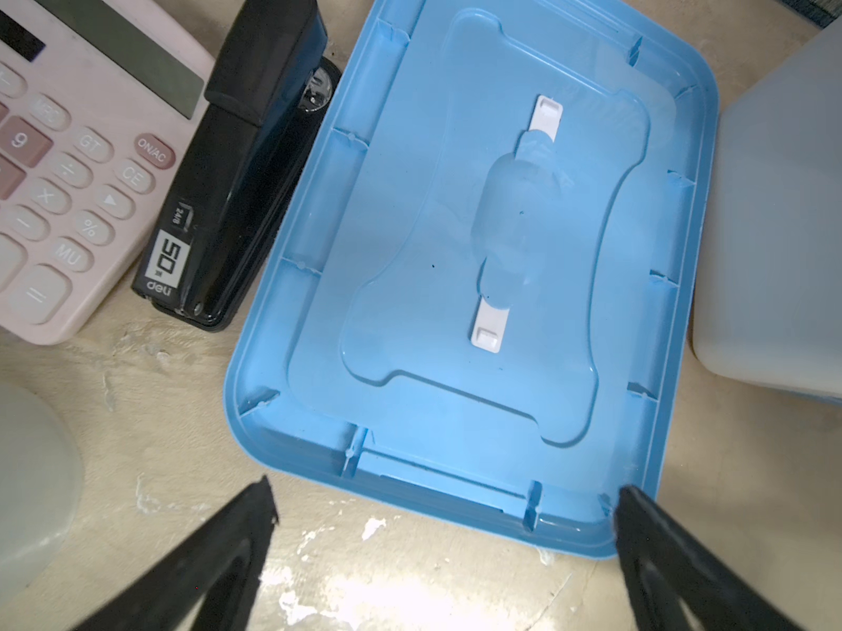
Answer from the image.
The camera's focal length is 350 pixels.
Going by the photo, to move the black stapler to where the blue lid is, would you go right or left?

right

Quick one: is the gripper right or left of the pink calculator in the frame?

right

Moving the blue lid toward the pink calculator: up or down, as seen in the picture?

up

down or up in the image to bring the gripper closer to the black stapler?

up

